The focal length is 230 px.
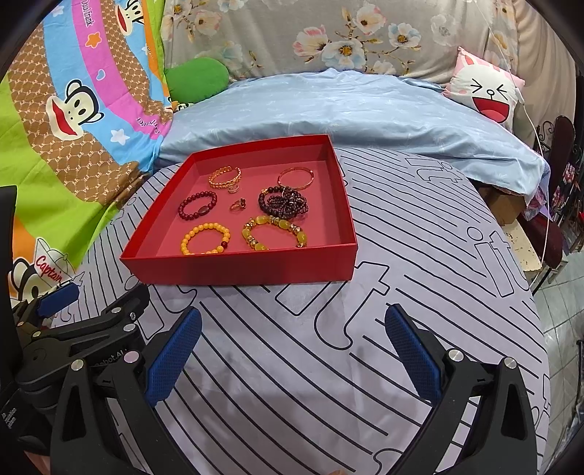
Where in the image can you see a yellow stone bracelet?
(275, 232)

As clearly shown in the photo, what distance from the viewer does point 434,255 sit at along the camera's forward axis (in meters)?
0.211

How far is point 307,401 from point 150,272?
0.645ft

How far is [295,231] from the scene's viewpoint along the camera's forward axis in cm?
24.9

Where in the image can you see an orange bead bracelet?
(205, 239)

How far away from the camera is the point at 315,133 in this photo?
0.442 metres

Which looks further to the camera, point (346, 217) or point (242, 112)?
point (242, 112)

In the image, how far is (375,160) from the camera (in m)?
0.353

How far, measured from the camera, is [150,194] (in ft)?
1.245

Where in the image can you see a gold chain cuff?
(225, 177)

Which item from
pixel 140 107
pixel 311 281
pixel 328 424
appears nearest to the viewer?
pixel 328 424

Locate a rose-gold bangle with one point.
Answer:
(295, 178)

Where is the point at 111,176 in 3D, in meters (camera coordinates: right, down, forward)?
(-0.440, -0.169, 0.398)

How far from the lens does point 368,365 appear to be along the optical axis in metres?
0.153

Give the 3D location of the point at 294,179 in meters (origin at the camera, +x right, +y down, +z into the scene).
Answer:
(0.001, -0.100, 0.332)

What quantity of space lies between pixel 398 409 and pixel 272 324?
0.129m

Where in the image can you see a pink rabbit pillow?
(489,91)

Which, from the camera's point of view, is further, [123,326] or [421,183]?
[421,183]

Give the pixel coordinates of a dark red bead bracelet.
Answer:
(197, 205)

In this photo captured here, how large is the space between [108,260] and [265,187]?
0.915 ft

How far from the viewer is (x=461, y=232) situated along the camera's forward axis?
0.225 metres

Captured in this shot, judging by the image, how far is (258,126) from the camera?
450 mm

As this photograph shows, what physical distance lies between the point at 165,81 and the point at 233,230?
3.383ft
